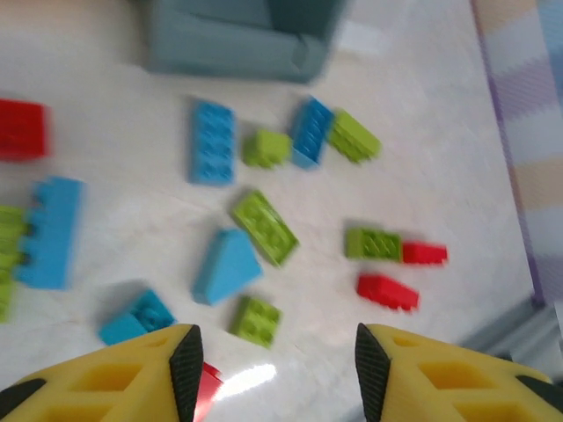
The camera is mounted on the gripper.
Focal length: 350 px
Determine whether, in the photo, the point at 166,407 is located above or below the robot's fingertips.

below

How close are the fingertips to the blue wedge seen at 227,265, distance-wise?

15.9 centimetres

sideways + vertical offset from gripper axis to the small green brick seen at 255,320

1.7 centimetres to the left, then 12.0 centimetres down

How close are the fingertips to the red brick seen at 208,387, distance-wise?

16.3 centimetres

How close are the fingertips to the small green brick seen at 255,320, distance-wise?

18.2 centimetres

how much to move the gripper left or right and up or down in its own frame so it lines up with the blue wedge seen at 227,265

3.6 centimetres to the left, then 7.1 centimetres down

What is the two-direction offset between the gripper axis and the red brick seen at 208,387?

4.6 centimetres to the left, then 13.1 centimetres down

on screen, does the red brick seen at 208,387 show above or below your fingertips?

below

